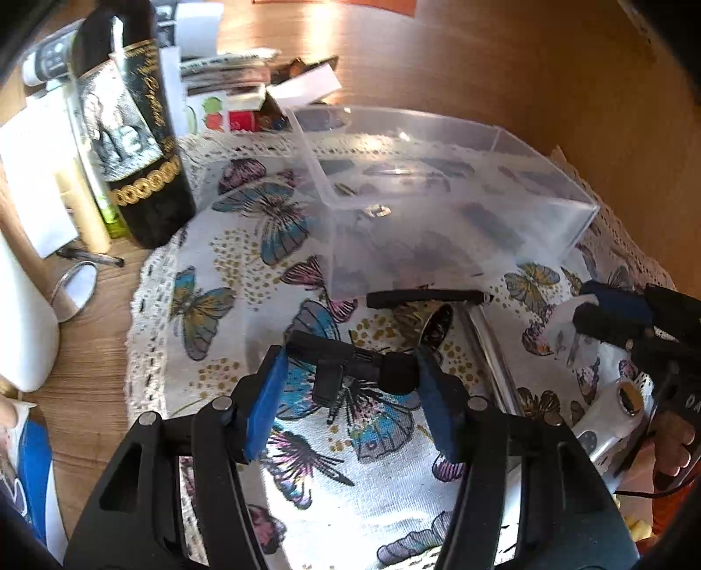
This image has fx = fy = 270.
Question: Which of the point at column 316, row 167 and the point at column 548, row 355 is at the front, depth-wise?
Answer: The point at column 316, row 167

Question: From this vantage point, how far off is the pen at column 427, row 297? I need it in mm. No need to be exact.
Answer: 159mm

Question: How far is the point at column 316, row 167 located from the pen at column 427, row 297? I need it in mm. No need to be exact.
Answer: 98mm

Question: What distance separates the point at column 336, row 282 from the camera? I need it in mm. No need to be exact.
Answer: 146mm

